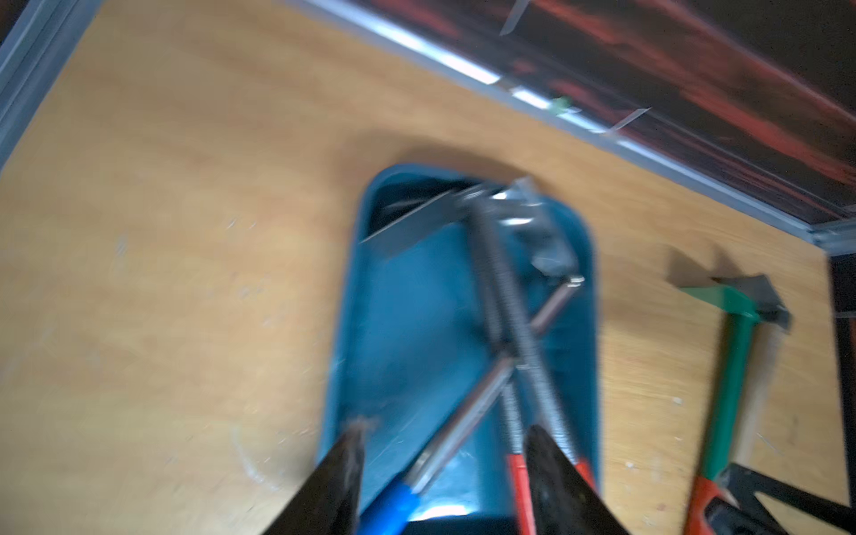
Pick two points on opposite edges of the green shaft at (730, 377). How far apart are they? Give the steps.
Real size: about 22.0 cm
Edge pixels: (710, 479), (743, 314)
Size in pixels = sqrt((743 - 710)^2 + (479 - 314)^2) = 168 px
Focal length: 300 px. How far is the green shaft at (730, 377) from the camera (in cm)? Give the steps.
Depth = focal length * real size / size in pixels = 300 * 22.0 / 168 = 39.3 cm
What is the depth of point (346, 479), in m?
0.078
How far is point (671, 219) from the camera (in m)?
0.471
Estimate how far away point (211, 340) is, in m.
0.271
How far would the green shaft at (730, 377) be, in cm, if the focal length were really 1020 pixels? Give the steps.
Depth = focal length * real size / size in pixels = 1020 * 22.0 / 168 = 133.6 cm
